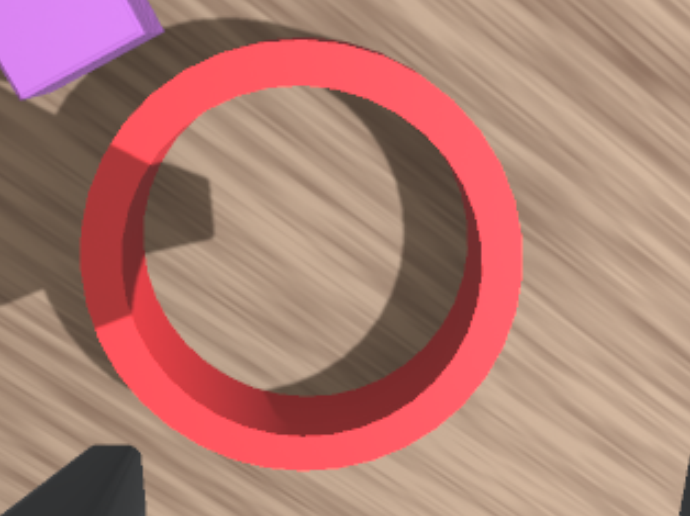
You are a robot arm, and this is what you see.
Estimate the distance between the camera and the point at column 491, row 345. Give it in centimetres. Just the number. 20.6
From the camera, how far is the point at column 280, row 34 (centimetres)? Just the number. 21.4
What's the depth to the point at column 194, row 69 (centimetres)? Just the number. 19.2
